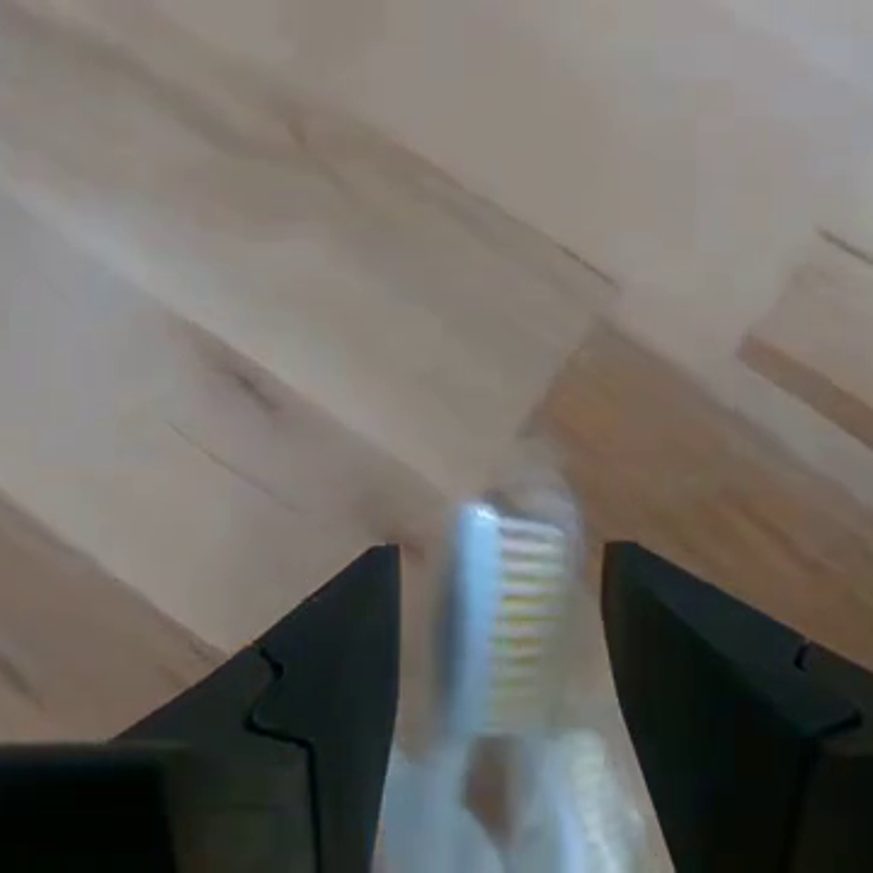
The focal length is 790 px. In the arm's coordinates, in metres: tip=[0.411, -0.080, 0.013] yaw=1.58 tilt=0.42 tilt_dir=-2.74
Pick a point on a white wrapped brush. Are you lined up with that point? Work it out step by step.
White wrapped brush: at (495, 595)
Spot straight below the gripper: (523, 552)
Gap right in the picture ≈ -0.004 m
Gap up in the picture ≈ -0.008 m
Picture right, in the arm's axes = (cos(yaw), sin(yaw)) = (cos(1.58), sin(1.58)) = (-0.009, 1.000)
Picture up, in the arm's axes = (-sin(yaw), cos(yaw)) = (-1.000, -0.009)
Move = gap right × picture right + gap up × picture up = -0.004 × (-0.009, 1.000) + (-0.008) × (-1.000, -0.009) = (0.008, -0.004) m
Goal = tip + move = (0.411, -0.080) + (0.008, -0.004) = (0.419, -0.084) m
Distance to move = √(0.008² + (-0.004)²) = 0.009 m
Lined up (within 0.02 m)? 0.009 < 0.02, so yes
